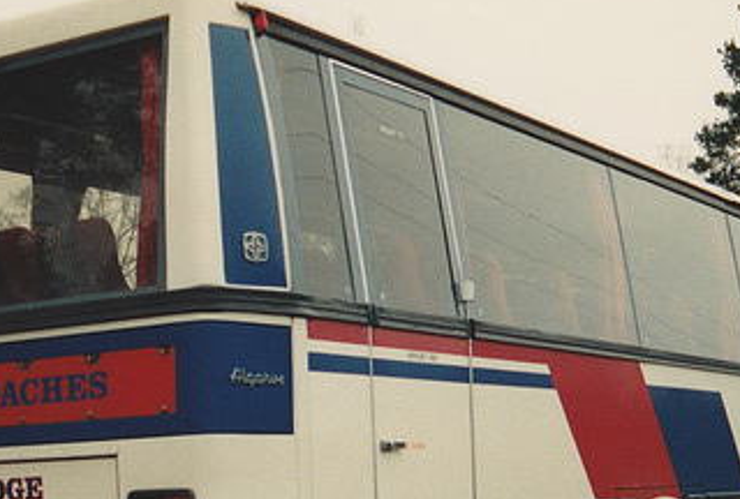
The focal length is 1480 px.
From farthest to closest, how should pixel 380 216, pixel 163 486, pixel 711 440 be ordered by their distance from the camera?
1. pixel 711 440
2. pixel 380 216
3. pixel 163 486

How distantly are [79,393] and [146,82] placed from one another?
1266mm

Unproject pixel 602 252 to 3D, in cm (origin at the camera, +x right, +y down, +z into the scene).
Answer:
(138, 2, 880)

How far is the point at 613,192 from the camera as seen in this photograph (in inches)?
363

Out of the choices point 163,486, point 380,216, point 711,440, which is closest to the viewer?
point 163,486

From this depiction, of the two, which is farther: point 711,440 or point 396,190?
point 711,440

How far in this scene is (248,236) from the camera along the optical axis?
5657 mm

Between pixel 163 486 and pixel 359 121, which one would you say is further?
pixel 359 121

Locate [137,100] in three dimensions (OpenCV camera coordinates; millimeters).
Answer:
(-926, -593, 5928)

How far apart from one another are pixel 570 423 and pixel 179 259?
119 inches

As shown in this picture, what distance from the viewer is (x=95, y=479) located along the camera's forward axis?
559 centimetres

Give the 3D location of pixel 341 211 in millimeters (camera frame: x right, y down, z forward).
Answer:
(-123, -161, 6277)

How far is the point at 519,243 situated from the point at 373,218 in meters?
1.55

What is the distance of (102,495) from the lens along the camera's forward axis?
18.3 feet

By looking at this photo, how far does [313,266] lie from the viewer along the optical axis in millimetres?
5997

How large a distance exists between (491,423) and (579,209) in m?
2.10

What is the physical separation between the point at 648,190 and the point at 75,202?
479 cm

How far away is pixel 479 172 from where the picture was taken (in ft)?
24.9

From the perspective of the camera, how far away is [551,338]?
783 cm

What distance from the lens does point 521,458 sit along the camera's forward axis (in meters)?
7.25

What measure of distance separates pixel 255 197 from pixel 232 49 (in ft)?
2.00

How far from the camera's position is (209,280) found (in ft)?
18.0
